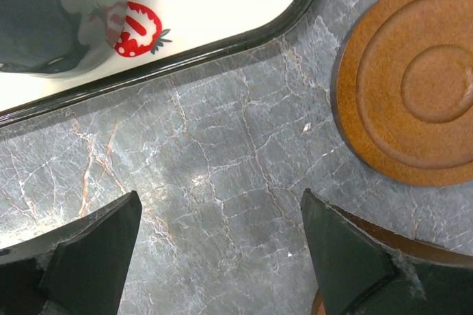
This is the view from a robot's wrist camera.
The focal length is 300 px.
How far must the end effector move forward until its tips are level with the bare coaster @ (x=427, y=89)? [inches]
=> around 2 in
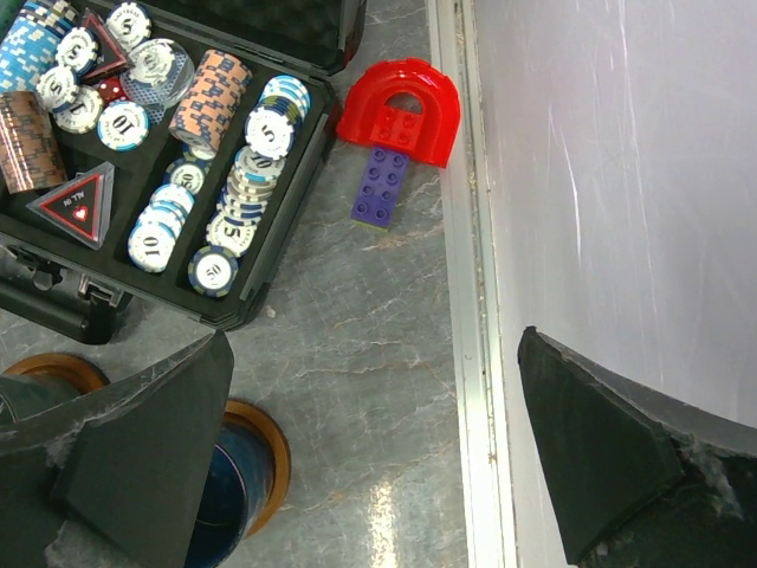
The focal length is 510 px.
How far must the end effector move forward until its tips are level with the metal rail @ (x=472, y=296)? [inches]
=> around 7 in
